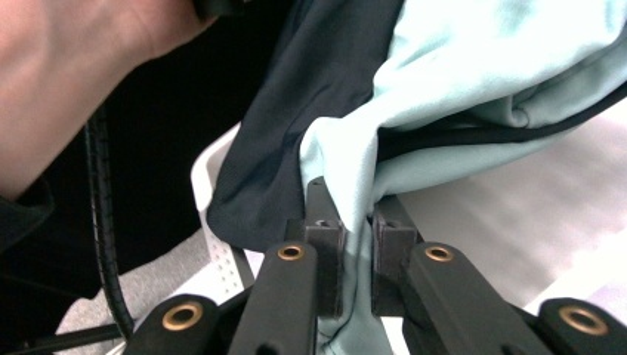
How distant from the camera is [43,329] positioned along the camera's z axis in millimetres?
1050

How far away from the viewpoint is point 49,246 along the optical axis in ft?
3.04

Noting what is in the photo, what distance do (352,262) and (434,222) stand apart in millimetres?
135

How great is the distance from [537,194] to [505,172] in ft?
0.07

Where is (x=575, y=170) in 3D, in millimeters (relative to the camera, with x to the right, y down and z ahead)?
(142, -3, 172)

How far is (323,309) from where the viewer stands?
2.85 inches

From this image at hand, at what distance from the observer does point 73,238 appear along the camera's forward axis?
936mm

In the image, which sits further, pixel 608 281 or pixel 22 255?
pixel 22 255

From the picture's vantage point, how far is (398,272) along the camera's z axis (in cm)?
7.3

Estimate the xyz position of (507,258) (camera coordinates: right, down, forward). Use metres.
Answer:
(0.100, 0.041, 0.164)

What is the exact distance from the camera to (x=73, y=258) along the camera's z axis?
98.3 cm

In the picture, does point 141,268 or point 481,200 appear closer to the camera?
point 481,200

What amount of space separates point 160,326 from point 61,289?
51.94 inches

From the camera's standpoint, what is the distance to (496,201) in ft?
0.60

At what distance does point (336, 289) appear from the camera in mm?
73

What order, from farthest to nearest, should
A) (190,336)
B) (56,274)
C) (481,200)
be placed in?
(56,274) → (481,200) → (190,336)

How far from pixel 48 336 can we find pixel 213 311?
138.0 centimetres

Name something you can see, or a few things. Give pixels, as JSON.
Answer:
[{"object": "cloth", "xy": [457, 67]}]
